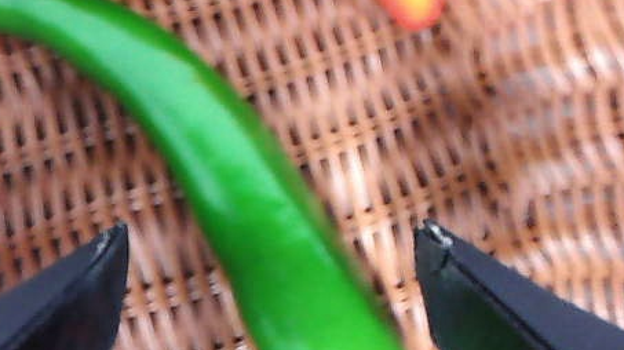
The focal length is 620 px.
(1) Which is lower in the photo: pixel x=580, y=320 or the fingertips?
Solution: pixel x=580, y=320
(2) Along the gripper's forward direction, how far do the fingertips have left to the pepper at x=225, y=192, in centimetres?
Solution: 1.6 cm
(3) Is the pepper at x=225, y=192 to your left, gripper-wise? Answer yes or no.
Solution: yes
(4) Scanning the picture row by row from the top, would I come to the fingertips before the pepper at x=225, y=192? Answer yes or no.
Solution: no
